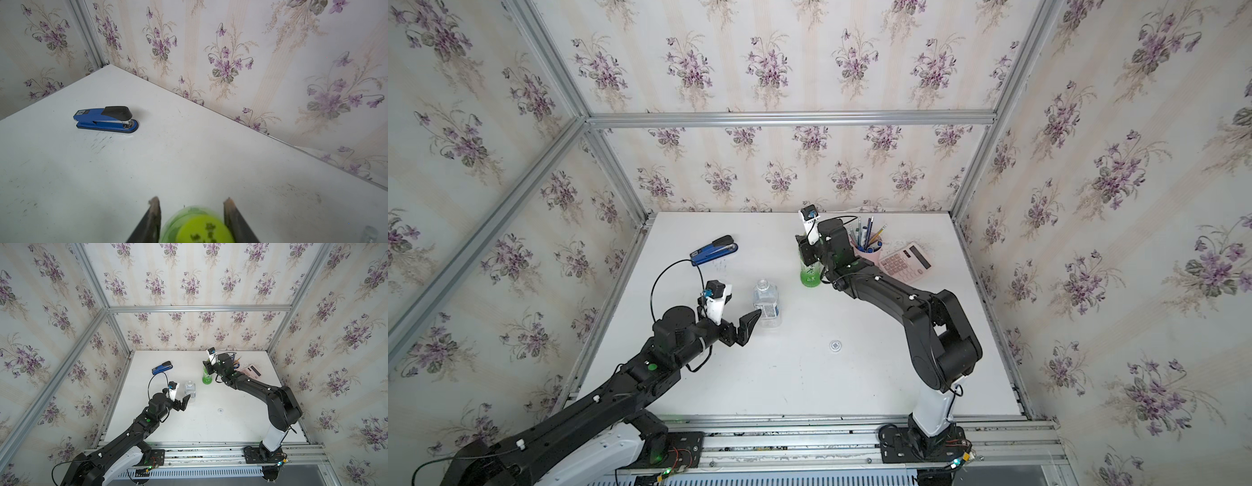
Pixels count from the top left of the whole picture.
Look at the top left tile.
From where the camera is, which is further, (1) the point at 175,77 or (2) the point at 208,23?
(1) the point at 175,77

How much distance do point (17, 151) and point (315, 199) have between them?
0.658 m

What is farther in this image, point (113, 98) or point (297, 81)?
point (113, 98)

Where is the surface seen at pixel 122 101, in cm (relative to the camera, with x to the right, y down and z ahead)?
(-22.5, -6.0, 45.5)

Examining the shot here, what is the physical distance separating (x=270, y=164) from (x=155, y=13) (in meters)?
0.457

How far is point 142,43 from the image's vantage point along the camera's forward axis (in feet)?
1.545

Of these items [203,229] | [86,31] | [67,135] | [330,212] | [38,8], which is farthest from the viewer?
[86,31]

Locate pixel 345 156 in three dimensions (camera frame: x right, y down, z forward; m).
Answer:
(0.375, 0.080, 0.373)

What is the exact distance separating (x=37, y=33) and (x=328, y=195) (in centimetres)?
87.1

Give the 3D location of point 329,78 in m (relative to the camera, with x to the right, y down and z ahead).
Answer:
(0.276, -0.082, 0.308)

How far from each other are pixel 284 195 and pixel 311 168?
103 mm

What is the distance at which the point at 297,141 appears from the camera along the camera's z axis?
410 mm

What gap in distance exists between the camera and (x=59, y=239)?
232mm

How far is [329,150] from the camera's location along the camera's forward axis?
382 millimetres

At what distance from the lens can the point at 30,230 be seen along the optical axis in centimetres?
23.7

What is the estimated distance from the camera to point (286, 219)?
0.273 meters

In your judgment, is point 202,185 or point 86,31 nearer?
point 202,185

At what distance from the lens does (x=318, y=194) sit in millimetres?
307

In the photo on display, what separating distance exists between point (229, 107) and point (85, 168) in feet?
1.291

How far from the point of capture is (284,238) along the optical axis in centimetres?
25.5

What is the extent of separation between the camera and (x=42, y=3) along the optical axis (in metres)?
0.433

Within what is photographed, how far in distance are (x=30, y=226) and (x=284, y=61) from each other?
1.847 feet

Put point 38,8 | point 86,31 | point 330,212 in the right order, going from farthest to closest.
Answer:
1. point 86,31
2. point 38,8
3. point 330,212
